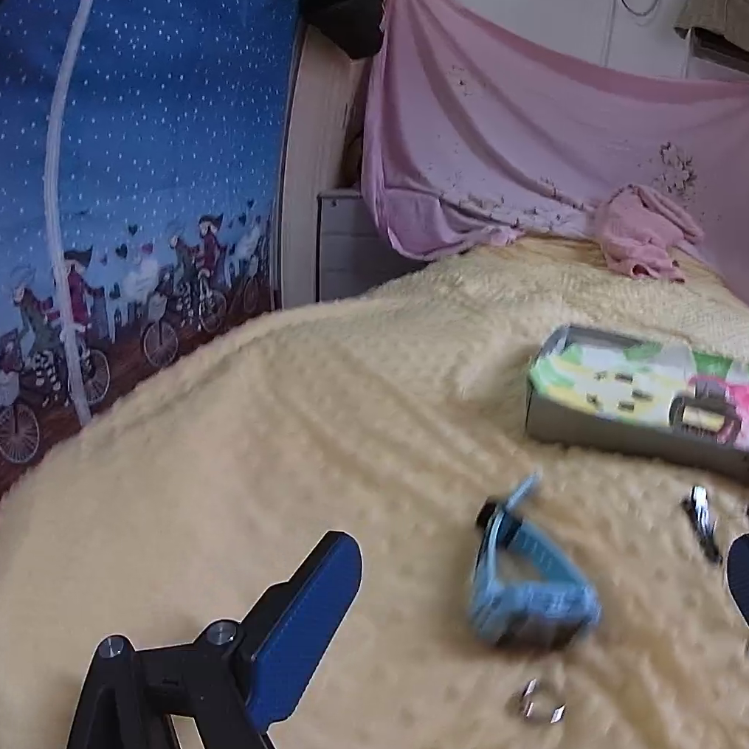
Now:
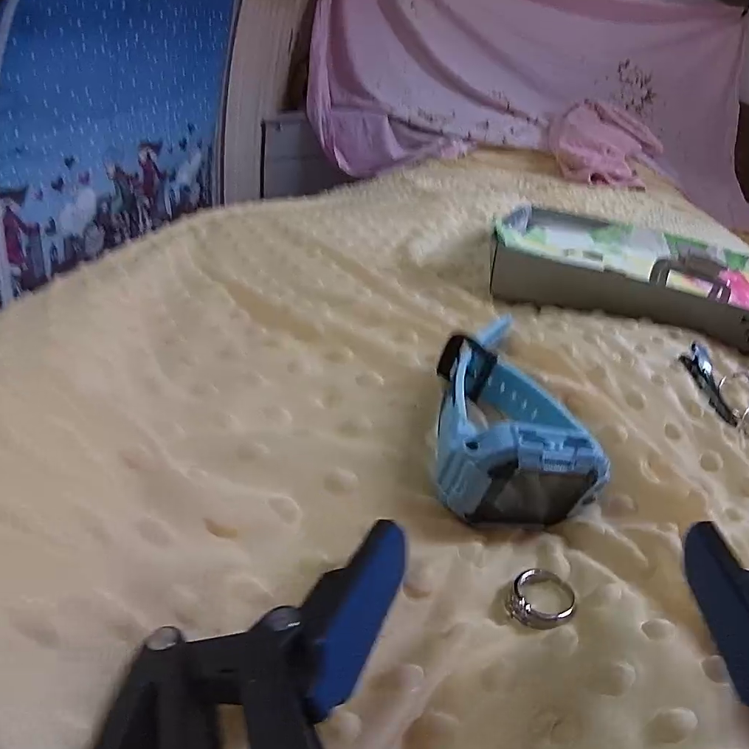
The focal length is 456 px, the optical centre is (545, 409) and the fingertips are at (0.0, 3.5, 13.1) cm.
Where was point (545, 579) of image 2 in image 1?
[546, 689]
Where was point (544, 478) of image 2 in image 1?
[547, 625]
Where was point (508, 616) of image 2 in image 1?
[516, 714]
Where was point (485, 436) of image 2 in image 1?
[506, 595]
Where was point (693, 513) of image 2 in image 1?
[663, 648]
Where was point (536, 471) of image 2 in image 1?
[541, 622]
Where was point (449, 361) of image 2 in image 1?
[484, 518]
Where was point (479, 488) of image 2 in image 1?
[500, 629]
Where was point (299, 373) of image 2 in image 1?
[367, 520]
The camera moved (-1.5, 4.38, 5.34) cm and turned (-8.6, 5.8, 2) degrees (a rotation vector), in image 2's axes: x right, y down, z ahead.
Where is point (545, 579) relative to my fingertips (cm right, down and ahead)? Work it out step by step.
Match in image 1: (546, 689)
Lens distortion: significant, but it mostly cancels in the depth
With the camera's turn undone = (546, 689) rotated by (8.6, -5.8, -2) degrees = (509, 603)
Parallax in x = 509 - 545 = -36 px
Pixels from centre = 509 - 545 = -36 px
Depth = (focal length * move right - pixels from centre * move ahead) / parallax = (456 * (-1.5) - (-36) * 5.34) / (-36) = (-684 - (-192.24)) / (-36) = -491.76 / (-36) = 13.7 cm
Right of the camera ~ 0.0 cm
Down from the camera ~ 5.4 cm
Offset = (right, down, depth) - fingertips = (0.0, 5.4, 13.7) - (0.0, 3.5, 13.1) = (0.0, 1.9, 0.6) cm
Between the fingers? no
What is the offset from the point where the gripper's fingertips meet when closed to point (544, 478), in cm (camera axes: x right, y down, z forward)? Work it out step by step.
Match in image 1: (547, 625)
Lens distortion: too large to triangulate
Estimated depth ~ 14.0 cm
Right of the camera = (x - centre x) * depth / focal length = (544 - 545) * 14.0 / 456 = 0.0 cm
Down from the camera = (y - centre y) * depth / focal length = (478 - 409) * 14.0 / 456 = 2.1 cm
Offset = (right, down, depth) - fingertips = (0.0, 2.1, 14.0) - (0.0, 3.5, 13.1) = (0.0, -1.4, 0.9) cm
Between the fingers? maybe
